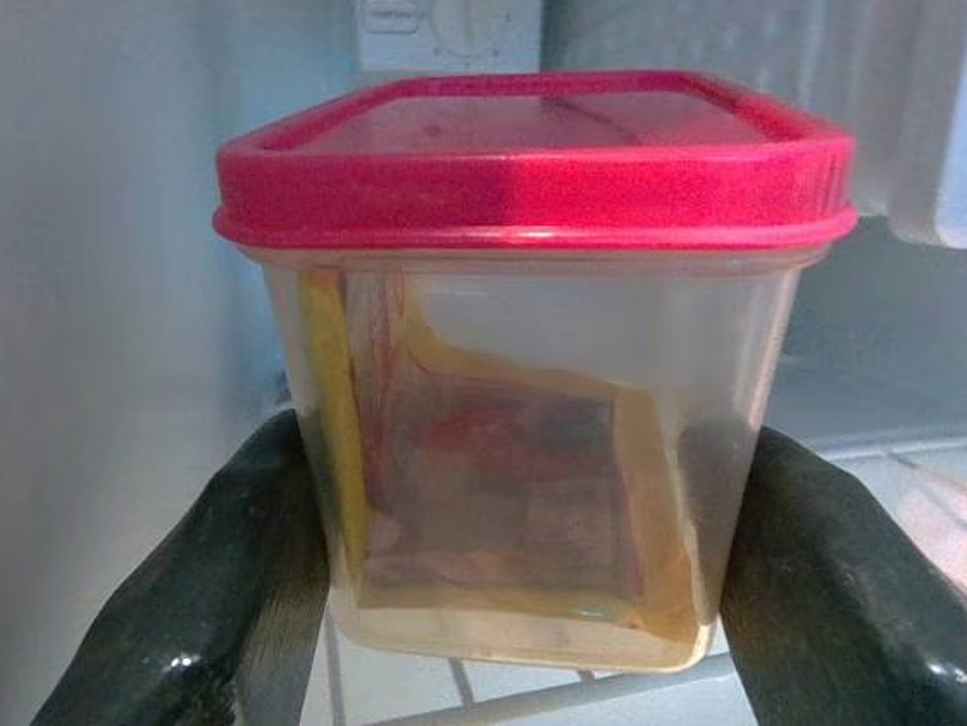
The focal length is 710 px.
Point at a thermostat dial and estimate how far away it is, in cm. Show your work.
Position in the image: (483, 0)
Opposite edges: (431, 13), (509, 13)
Apparent size = 509 - 431 = 78 px
Real size ≈ 3.8 cm
Depth = focal length × real size / apparent size = 710 × 3.8 / 78 = 34.6 cm
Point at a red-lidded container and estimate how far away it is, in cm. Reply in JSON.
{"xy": [530, 364], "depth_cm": 7.4}
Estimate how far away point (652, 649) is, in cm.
9.4
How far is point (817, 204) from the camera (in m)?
0.059
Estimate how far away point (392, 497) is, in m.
0.086
